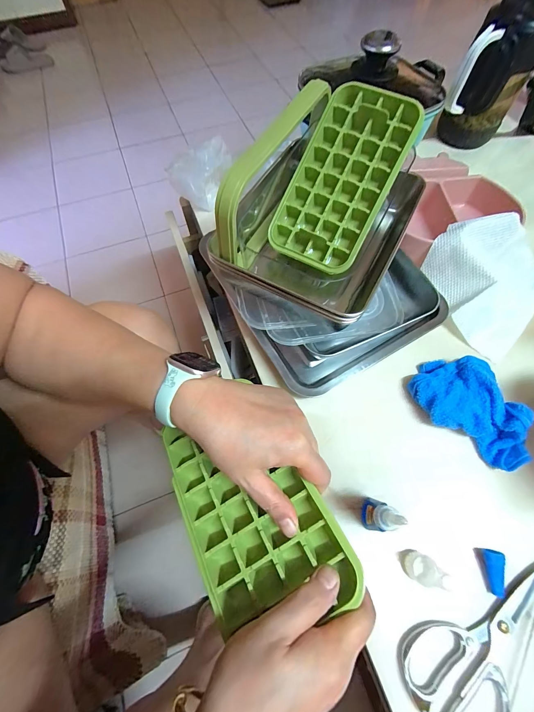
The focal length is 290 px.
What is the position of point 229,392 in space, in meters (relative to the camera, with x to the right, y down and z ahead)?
(-0.032, 0.032, 0.249)

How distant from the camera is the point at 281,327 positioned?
0.369 metres

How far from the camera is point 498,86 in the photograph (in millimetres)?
526

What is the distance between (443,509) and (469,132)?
28.16 inches

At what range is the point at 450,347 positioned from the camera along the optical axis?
1.349 feet

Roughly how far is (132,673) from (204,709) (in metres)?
0.475

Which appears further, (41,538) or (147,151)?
(147,151)

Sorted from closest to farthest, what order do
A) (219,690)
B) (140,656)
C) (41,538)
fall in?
(219,690) → (41,538) → (140,656)

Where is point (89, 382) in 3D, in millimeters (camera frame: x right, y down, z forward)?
(-157, 23, 256)

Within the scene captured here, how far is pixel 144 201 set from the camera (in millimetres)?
1370

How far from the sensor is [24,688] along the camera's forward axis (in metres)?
0.284

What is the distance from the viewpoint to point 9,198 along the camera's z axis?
1355 mm

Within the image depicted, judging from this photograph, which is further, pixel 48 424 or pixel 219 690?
pixel 48 424

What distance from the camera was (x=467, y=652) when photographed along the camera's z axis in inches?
10.70

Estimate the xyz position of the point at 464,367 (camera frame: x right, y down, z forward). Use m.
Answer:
(0.246, 0.014, 0.360)

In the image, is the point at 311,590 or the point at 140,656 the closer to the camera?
the point at 311,590

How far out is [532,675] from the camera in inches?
10.70

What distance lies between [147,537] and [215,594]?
1.921ft

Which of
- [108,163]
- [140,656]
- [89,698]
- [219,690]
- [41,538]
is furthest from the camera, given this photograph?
[108,163]

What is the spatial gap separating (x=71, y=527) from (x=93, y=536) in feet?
0.259

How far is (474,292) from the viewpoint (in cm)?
41.5

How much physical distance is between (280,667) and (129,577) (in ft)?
2.165

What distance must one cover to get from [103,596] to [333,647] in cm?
54.8
